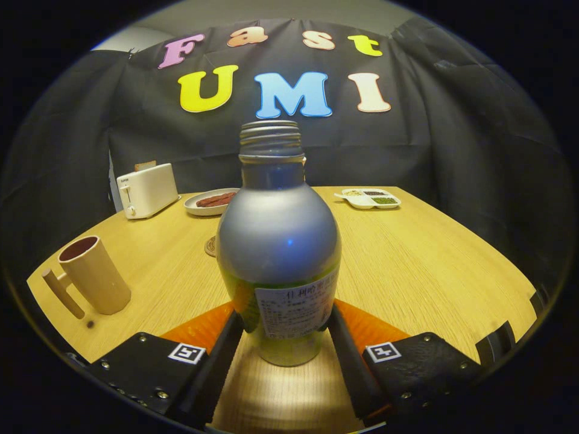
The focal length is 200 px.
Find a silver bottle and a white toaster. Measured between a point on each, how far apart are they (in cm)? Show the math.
Silver bottle: at (278, 243), depth ≈ 7.6 cm
White toaster: at (147, 185), depth ≈ 50.5 cm
Offset in the image plane ≈ 46.8 cm
Depth offset = 50.5 - 7.6 = 42.9 cm
Distance = sqrt(offset in the image plane^2 + depth offset^2) = sqrt(46.8^2 + 42.9^2) = 63.5 cm
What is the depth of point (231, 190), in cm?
66.6
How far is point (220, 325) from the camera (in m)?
0.099
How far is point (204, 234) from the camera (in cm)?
38.3
